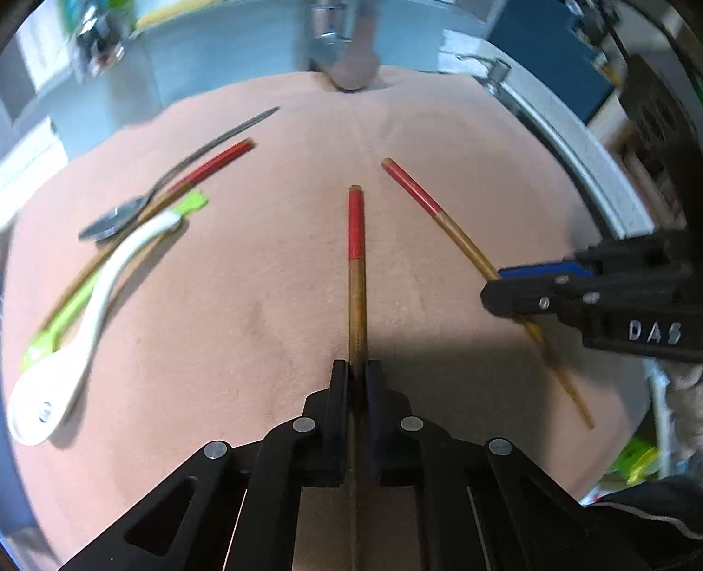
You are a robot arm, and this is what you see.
Point (227, 305) and point (563, 116) differ in depth, and the closer of them is point (227, 305).
The depth of point (116, 233) is 12.7 cm.
From where the picture was taken, the metal spoon at (127, 219) is about 13.2 cm away.
The estimated depth of the pink cloth at (266, 288) from the camera is 13.5 cm.
Point (548, 116) is at a depth of 30.8 cm.
Of point (485, 320) and point (363, 489), the shallower in depth is point (363, 489).
The distance from the camera to point (247, 244) is 14.3 cm.
